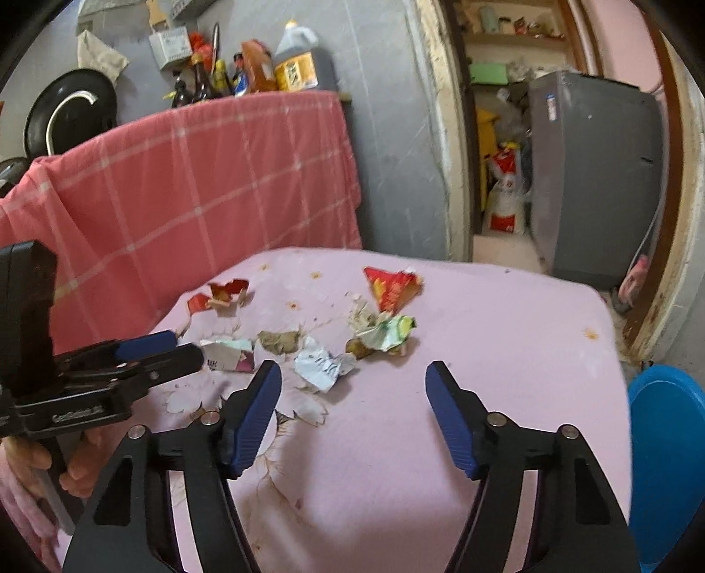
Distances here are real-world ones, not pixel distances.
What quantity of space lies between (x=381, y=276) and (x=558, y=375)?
158 mm

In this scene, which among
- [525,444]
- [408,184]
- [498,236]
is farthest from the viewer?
[498,236]

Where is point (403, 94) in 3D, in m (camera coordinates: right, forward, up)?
(0.120, 0.479, 0.447)

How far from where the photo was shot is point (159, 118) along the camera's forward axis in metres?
0.21

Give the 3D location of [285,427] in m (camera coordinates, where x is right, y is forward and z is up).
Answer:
(-0.036, 0.137, -0.075)

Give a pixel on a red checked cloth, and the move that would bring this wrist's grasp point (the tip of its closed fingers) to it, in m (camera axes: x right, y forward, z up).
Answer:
(198,185), offset (-0.193, 0.158, 0.175)

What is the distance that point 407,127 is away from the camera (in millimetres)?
526

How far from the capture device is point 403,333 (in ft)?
0.54

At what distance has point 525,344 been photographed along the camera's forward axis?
0.514 feet

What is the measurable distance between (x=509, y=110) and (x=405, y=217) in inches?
43.81

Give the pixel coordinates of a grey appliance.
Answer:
(595, 176)

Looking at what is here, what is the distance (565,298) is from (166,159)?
43.8cm

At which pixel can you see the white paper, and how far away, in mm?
[322,366], 152 mm

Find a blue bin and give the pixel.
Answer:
[666,463]

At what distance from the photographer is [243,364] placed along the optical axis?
18.2 centimetres

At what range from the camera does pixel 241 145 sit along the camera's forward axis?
32.3 centimetres

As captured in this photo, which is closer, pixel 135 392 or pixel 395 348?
pixel 135 392

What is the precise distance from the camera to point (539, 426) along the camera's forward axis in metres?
0.11

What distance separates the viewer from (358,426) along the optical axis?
137mm

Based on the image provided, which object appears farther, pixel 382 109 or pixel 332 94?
pixel 382 109

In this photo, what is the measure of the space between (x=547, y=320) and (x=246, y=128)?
1.402ft
